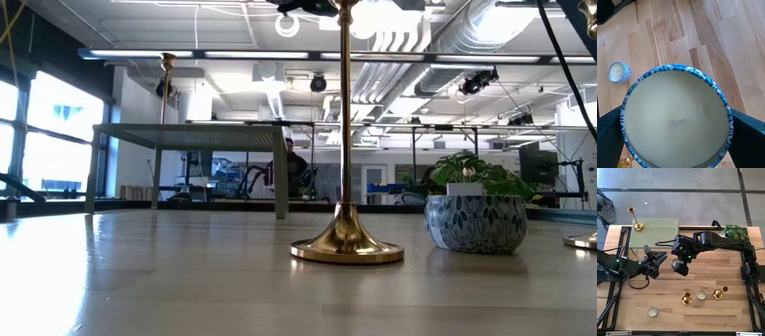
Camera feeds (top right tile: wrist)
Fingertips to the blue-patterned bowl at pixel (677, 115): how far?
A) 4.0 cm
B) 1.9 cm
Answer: B
